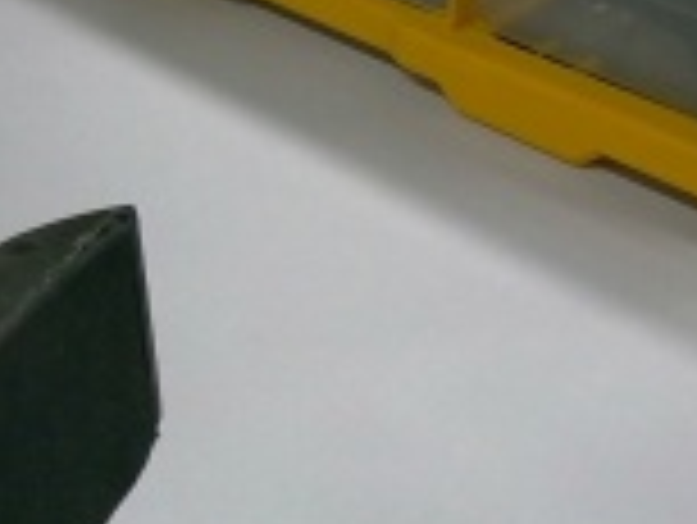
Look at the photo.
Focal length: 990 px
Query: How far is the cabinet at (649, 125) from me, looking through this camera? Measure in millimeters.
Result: 276 millimeters
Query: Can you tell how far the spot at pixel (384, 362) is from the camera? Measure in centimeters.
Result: 23.7 centimeters
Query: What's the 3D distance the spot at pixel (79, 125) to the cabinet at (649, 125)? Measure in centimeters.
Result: 17.6 centimeters
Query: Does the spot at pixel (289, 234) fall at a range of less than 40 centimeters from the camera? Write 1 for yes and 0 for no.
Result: 1
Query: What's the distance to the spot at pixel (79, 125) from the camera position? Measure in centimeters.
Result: 32.4 centimeters
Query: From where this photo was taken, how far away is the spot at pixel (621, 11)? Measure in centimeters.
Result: 28.2 centimeters
